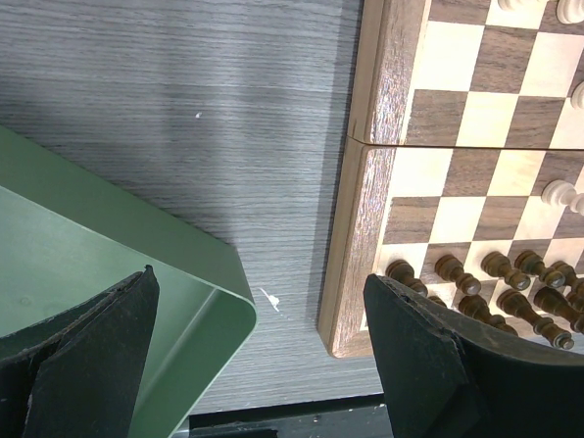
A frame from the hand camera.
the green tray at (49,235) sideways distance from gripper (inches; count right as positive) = -4.6
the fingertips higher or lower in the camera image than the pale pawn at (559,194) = lower
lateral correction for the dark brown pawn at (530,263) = right
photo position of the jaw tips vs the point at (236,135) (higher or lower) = lower
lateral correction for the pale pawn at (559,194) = right
